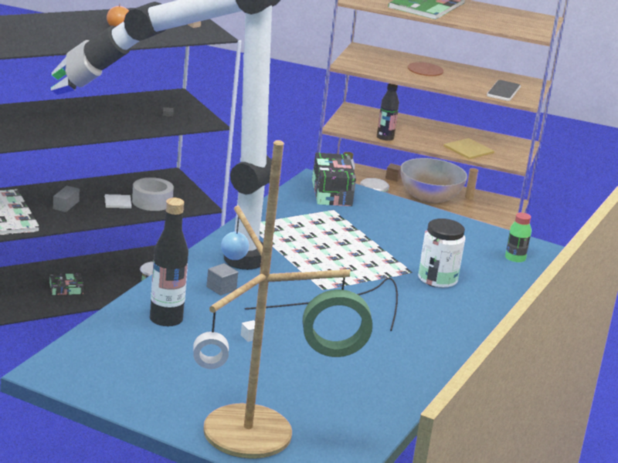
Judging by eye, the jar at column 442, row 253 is 2.79 metres from the camera.
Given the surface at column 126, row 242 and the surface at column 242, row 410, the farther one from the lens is the surface at column 126, row 242.
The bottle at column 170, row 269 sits 2.53 metres from the camera.
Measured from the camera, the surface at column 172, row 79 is 5.53 metres away.
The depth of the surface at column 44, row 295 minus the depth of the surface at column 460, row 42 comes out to -1.69 metres.
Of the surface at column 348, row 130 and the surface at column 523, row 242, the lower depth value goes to the surface at column 523, row 242.
